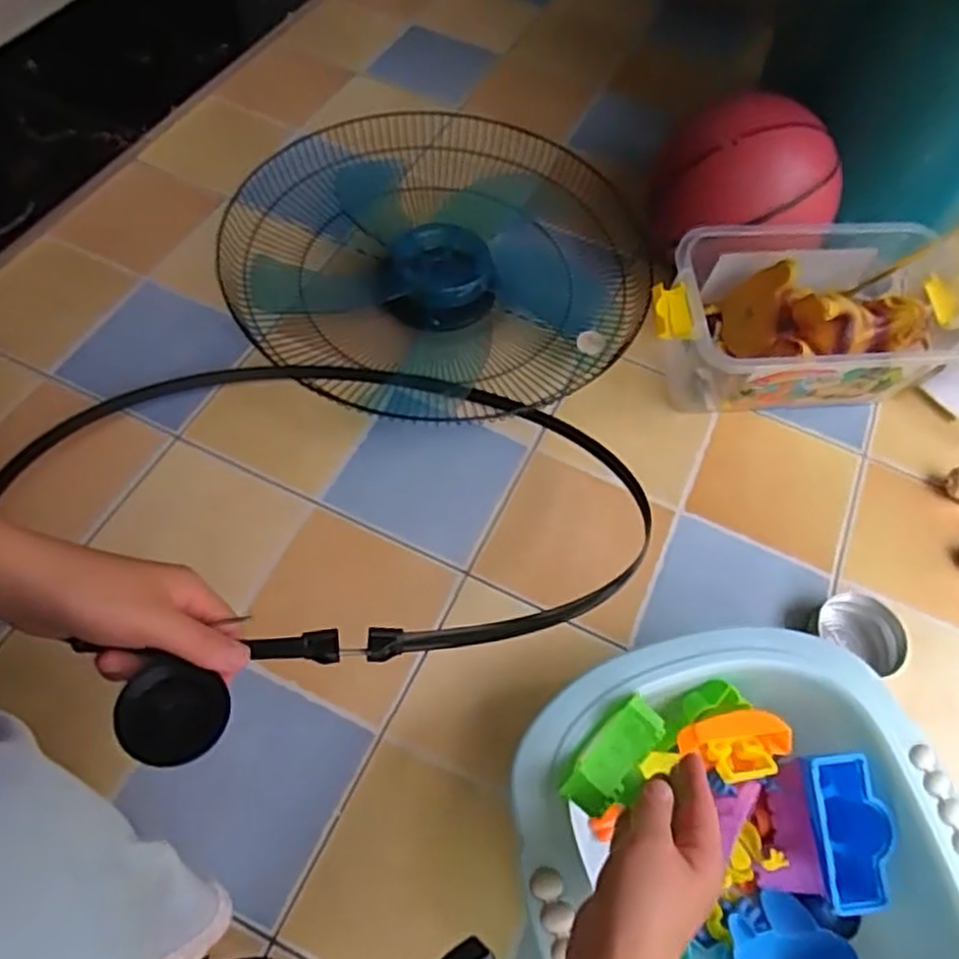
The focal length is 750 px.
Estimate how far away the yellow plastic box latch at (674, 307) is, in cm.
69.5
